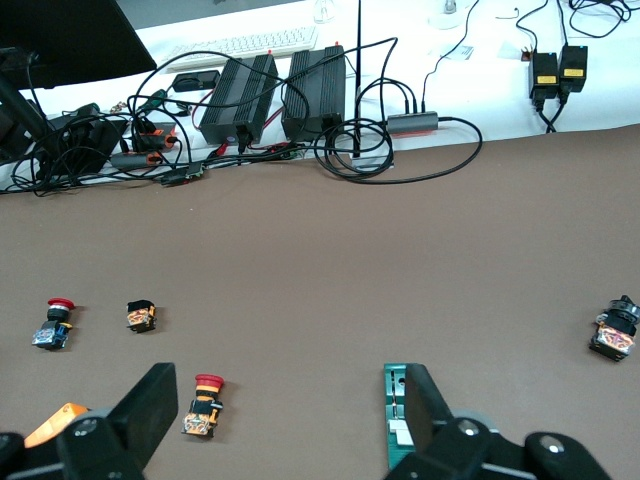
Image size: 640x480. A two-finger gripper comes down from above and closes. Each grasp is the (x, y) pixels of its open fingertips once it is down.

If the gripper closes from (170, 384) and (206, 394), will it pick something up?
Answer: No

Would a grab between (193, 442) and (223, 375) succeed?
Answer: Yes

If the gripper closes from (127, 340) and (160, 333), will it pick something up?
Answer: No

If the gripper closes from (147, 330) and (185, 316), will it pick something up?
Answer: No

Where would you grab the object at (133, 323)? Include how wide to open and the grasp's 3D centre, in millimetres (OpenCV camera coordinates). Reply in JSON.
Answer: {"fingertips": [[141, 340], [151, 298]], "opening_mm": 72, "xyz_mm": [-280, 118, 614]}

